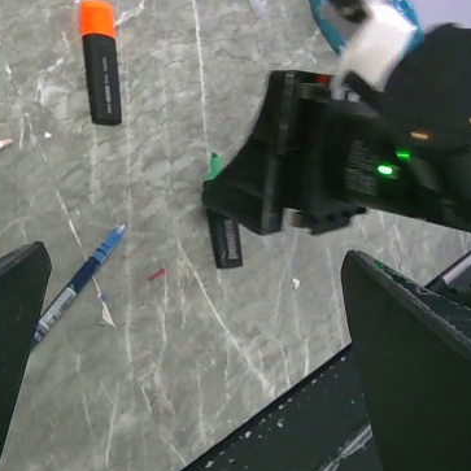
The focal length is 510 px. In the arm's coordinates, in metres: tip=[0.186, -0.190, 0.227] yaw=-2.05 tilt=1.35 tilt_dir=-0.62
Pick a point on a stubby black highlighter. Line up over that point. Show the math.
Stubby black highlighter: at (96, 20)
Spot straight below the gripper: (16, 344)
Offset right in the image: about 0.013 m
Offset up in the image: about 0.252 m
Image right, in the arm's axes = (cos(yaw), sin(yaw)) = (cos(-2.05), sin(-2.05)) = (-0.461, -0.887)
Image up, in the arm's axes = (-sin(yaw), cos(yaw)) = (0.887, -0.461)
Move = offset right * image right + offset up * image up = 0.013 * (-0.461, -0.887) + 0.252 * (0.887, -0.461) = (0.218, -0.128) m
Goal = tip + move = (0.186, -0.190) + (0.218, -0.128) = (0.404, -0.318) m
Distance to move = sqrt(0.218^2 + (-0.128)^2) = 0.253 m
Lined up before the move (within 0.02 m)? 0.253 >= 0.02, so no
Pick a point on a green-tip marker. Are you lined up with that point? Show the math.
Green-tip marker: at (223, 231)
Spot straight below the gripper: (16, 344)
Offset right in the image: about 0.142 m
Offset up in the image: about 0.101 m
Image right, in the arm's axes = (cos(yaw), sin(yaw)) = (cos(-2.05), sin(-2.05)) = (-0.461, -0.887)
Image up, in the arm's axes = (-sin(yaw), cos(yaw)) = (0.887, -0.461)
Move = offset right * image right + offset up * image up = 0.142 * (-0.461, -0.887) + 0.101 * (0.887, -0.461) = (0.024, -0.173) m
Goal = tip + move = (0.186, -0.190) + (0.024, -0.173) = (0.210, -0.363) m
Distance to move = sqrt(0.024^2 + (-0.173)^2) = 0.175 m
Lined up (within 0.02 m)? 0.175 >= 0.02, so no
